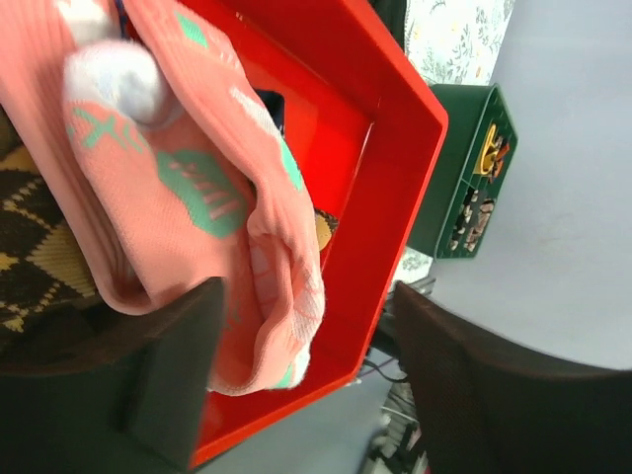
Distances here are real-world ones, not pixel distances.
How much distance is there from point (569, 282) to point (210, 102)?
766 mm

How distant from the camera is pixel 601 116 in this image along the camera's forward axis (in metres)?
0.667

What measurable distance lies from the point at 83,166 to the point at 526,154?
79.2 centimetres

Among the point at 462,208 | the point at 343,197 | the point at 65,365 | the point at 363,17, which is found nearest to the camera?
the point at 65,365

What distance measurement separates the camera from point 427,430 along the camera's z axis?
0.329ft

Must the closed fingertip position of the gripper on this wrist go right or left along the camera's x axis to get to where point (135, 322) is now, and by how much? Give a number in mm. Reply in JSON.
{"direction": "left", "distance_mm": 43}

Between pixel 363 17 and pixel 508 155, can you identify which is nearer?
pixel 363 17

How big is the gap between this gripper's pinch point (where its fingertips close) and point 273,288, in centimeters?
3.2

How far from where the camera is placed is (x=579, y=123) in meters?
0.685

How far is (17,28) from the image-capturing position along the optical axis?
0.425ft

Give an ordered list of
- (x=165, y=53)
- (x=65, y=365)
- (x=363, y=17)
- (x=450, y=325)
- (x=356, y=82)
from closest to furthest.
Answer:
(x=65, y=365) → (x=450, y=325) → (x=165, y=53) → (x=363, y=17) → (x=356, y=82)

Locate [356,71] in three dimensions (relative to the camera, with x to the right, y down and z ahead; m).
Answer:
(0.037, -0.128, 0.291)

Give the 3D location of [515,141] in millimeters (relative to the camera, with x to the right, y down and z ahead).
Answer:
(374, -178, 692)

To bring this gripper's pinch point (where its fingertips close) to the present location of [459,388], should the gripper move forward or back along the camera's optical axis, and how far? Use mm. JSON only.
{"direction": "back", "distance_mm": 71}

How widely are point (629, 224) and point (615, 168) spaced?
0.099 metres

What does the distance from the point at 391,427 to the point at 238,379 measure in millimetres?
1013

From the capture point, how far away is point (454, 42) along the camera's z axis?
541 millimetres

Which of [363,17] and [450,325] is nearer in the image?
[450,325]

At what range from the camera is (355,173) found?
41.9 cm

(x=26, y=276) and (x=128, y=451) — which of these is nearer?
(x=128, y=451)

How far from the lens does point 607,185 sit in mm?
668

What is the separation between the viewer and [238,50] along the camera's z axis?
0.247m

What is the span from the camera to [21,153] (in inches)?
5.55

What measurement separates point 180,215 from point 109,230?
0.028 meters

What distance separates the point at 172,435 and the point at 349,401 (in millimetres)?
644

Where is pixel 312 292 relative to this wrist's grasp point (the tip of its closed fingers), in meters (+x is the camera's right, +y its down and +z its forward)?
(0.003, 0.006, 0.028)

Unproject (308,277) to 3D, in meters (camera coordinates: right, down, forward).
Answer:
(0.000, 0.017, 0.173)
